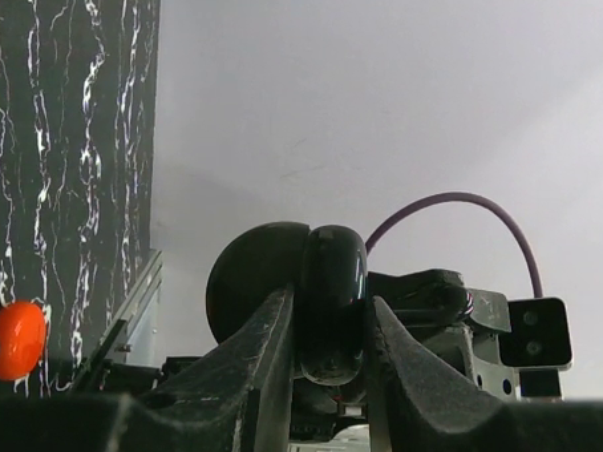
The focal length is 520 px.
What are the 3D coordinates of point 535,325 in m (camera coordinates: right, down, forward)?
(0.142, 0.060, 0.306)

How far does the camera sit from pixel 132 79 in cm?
57.0

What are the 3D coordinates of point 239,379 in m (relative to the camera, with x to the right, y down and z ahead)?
(-0.010, 0.025, 0.086)

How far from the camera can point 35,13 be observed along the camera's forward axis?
339 millimetres

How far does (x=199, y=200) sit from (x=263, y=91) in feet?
0.598

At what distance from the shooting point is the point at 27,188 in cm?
35.6

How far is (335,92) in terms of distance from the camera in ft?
2.370

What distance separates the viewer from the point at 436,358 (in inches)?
3.78

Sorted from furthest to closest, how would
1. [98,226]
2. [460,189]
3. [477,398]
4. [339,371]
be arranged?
[460,189] → [98,226] → [339,371] → [477,398]

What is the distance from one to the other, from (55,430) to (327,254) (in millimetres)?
112

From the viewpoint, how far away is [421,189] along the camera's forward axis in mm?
769

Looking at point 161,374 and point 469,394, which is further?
point 161,374

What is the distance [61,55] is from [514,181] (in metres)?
0.625

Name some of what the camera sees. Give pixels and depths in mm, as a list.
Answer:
- glossy black round disc (332, 297): 142 mm

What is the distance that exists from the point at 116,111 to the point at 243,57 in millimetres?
233

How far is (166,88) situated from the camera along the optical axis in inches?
28.09

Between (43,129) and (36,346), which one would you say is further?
(43,129)

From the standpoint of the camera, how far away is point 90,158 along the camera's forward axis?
1.558ft
